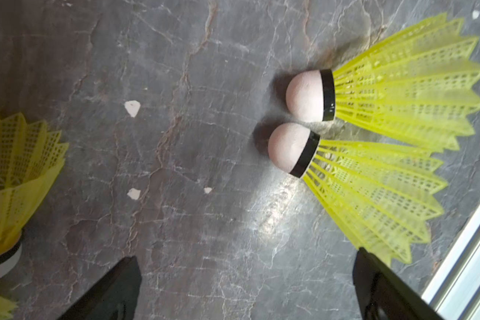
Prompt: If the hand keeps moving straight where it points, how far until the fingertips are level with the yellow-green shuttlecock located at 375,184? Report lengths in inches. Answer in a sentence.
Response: Only counting the approach direction, the yellow-green shuttlecock located at 375,184 is forward of the fingertip plane by 1.3 in.

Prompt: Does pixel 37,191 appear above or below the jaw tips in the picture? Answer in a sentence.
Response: In the picture, pixel 37,191 is above the jaw tips.

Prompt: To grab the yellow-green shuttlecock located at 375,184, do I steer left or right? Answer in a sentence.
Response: Horizontally, the yellow-green shuttlecock located at 375,184 is offset from the gripper to the right.

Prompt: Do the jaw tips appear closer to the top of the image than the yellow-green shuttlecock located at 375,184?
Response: No.

